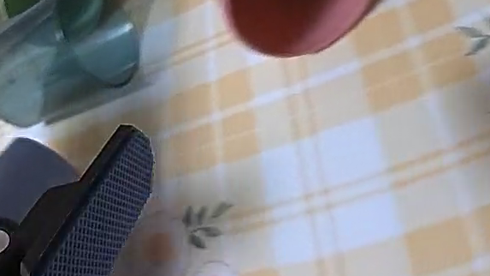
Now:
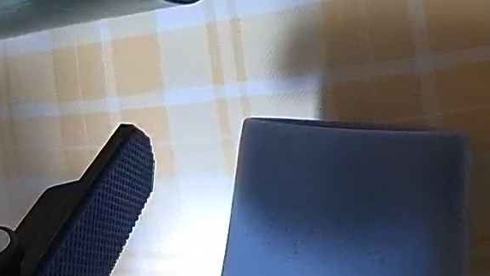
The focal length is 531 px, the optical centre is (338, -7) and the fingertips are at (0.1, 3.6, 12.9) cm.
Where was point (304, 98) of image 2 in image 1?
[163, 143]
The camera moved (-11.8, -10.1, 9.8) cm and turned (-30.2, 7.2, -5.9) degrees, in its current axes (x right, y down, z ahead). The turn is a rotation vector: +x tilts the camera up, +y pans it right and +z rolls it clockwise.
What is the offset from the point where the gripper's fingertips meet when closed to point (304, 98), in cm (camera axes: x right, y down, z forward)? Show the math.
In image 1: (163, 143)
Lens distortion: large, but it has little effect on this depth
Without the rotation = (163, 143) rotated by (30.2, -7.2, 5.9) degrees = (83, -167)
Parallax in y = -167 - 98 = -265 px
Pixels from centre = -167 - (-7) = -160 px
Depth = (focal length × move down - pixels from centre × move ahead) / parallax = (531 × (-10.1) - (-160) × 9.8) / (-265) = (-5363.1 - (-1568)) / (-265) = -3795.1 / (-265) = 14.3 cm
Right of the camera = (x - centre x) × depth / focal length = (304 - 338) × 14.3 / 531 = -0.9 cm
Down from the camera = (y - centre y) × depth / focal length = (98 - (-7)) × 14.3 / 531 = 2.8 cm
From the fingertips = (right, down, depth) - fingertips = (-0.9, 2.8, 14.3) - (0.1, 3.6, 12.9) = (-1.0, -0.8, 1.4) cm
Would closing now pinch that exact spot? no
